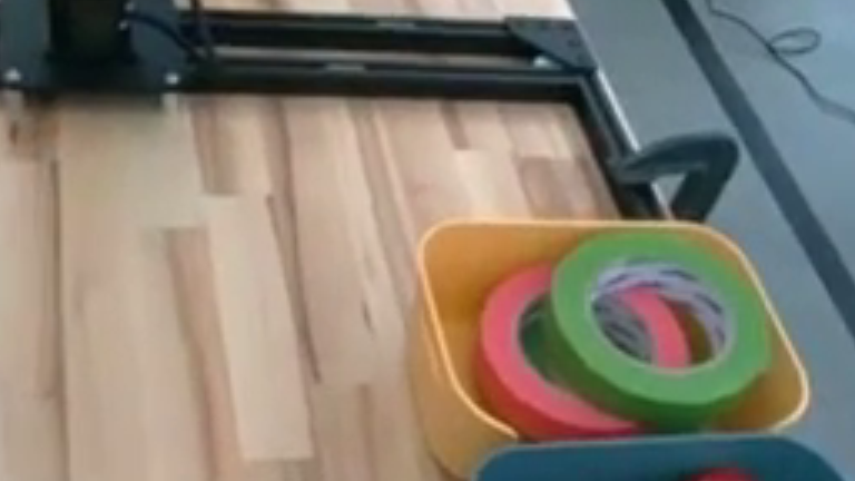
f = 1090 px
Question: If this photo were printed on thin paper, held up to a light and viewed from the back, on which side would the green tape roll be: right or left?
Answer: Left

Question: If the two vertical halves of the frame changed places, would the green tape roll be found to the right of the centre line?
Answer: No

